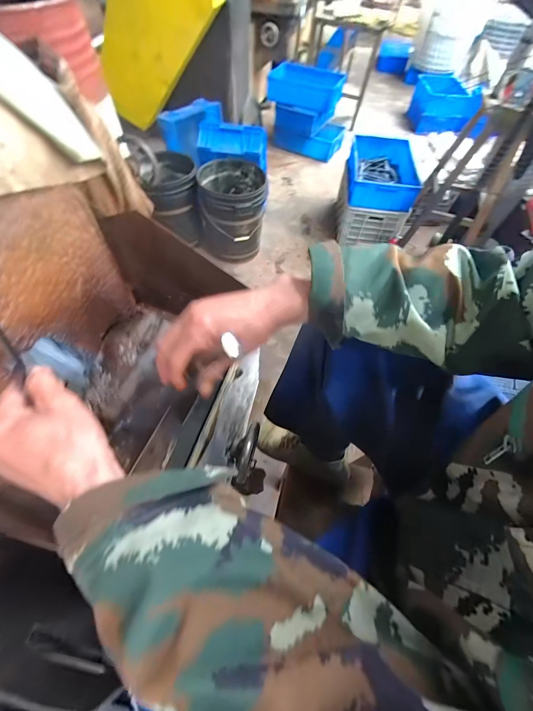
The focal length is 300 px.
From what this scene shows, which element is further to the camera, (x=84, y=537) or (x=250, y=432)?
(x=250, y=432)

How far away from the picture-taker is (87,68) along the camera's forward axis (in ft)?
4.83

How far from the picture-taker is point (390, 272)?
0.980 ft

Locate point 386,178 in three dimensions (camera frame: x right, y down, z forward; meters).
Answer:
(0.768, -1.134, 1.904)

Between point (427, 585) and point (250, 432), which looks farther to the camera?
point (250, 432)

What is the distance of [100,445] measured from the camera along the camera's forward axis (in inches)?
9.18

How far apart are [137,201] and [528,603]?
2.680 feet

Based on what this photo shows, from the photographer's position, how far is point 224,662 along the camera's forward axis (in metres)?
0.16

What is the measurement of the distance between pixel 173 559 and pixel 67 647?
0.25 m

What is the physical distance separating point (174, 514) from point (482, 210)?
197.6 cm

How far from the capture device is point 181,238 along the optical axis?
5.813ft

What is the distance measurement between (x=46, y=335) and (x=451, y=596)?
56.1 cm

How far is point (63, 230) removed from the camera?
0.45 m

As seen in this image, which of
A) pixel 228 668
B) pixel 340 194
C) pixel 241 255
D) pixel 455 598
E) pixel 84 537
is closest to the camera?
pixel 228 668

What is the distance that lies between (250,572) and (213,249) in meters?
1.88

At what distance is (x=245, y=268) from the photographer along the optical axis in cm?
178.9

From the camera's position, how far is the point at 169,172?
1.86 meters

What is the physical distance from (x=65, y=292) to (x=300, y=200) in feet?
7.05

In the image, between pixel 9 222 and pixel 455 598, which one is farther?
pixel 9 222

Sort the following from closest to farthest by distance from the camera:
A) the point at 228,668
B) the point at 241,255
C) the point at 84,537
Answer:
the point at 228,668 < the point at 84,537 < the point at 241,255

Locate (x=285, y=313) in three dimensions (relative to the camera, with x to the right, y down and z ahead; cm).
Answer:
(1.9, -4.3, 30.0)

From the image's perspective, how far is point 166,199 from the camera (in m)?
1.57

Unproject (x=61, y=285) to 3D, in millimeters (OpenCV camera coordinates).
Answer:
(-328, -112, 475)
